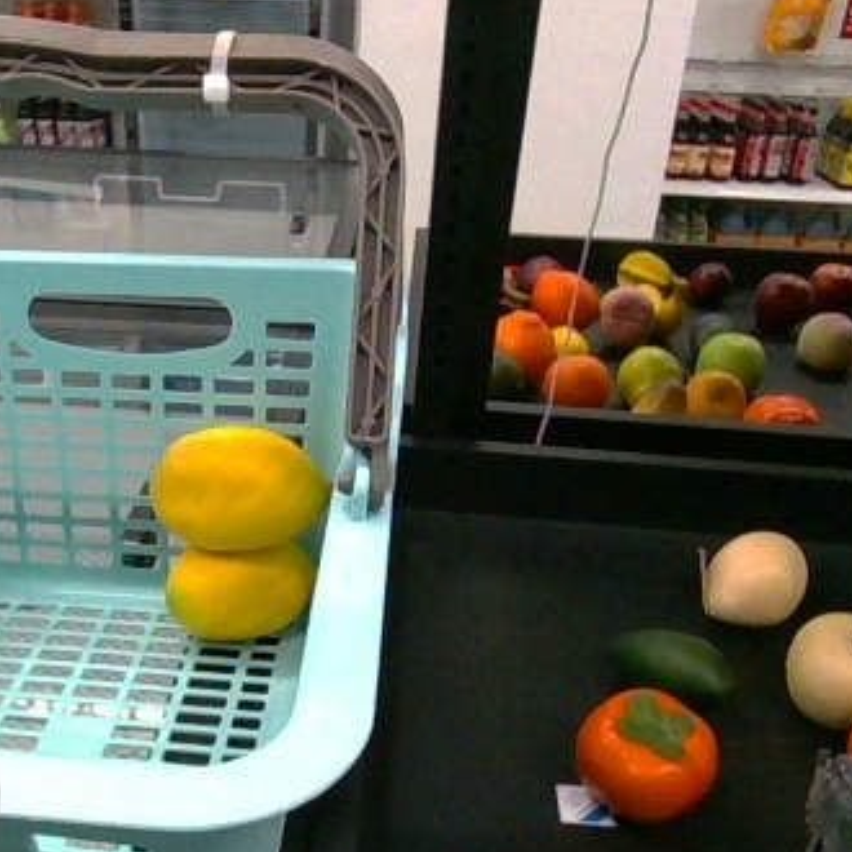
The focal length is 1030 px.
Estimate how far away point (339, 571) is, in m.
0.26
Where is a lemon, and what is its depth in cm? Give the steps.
Position in the image: (233, 489)
Edge pixels: (240, 427), (240, 551)
Size in pixels = 551 - 427 = 124 px
Real size ~ 6.0 cm
Distance from the camera = focal length * real size / size in pixels = 1030 * 6.0 / 124 = 49.8 cm
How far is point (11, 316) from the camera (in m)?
0.53
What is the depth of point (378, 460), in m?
0.29
